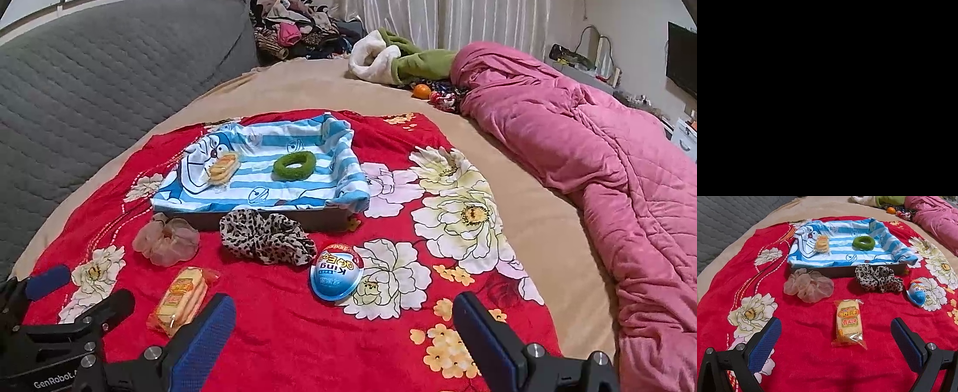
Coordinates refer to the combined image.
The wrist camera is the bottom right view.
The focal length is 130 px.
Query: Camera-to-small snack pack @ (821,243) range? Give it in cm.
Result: 38.4 cm
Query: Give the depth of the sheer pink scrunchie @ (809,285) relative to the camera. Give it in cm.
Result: 25.5 cm
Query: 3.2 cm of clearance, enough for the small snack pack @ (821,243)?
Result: no
